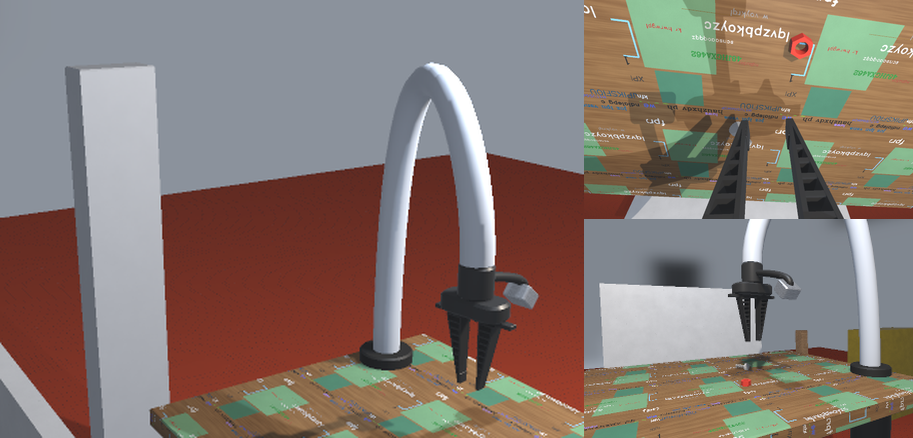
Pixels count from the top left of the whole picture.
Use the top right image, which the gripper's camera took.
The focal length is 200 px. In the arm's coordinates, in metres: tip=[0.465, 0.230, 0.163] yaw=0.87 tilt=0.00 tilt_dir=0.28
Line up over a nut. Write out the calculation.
Nut: pixel (803, 50)
Spot straight below the gripper: (764, 63)
Error right in the image ≈ 0.039 m
Error up in the image ≈ 0.014 m
Image right, in the arm's axes = (cos(yaw), sin(yaw)) = (cos(0.87), sin(0.87)) = (0.645, 0.764)
Image up, in the arm's axes = (-sin(yaw), cos(yaw)) = (-0.764, 0.645)
Move = error right × image right + error up × image up = 0.039 × (0.645, 0.764) + 0.014 × (-0.764, 0.645) = (0.014, 0.039) m
Target = tip + move = (0.465, 0.230) + (0.014, 0.039) = (0.479, 0.269) m
Length of the move = √(0.014² + 0.039²) = 0.041 m
Already lined up (within 0.02 m)? 0.041 ≥ 0.02, so no
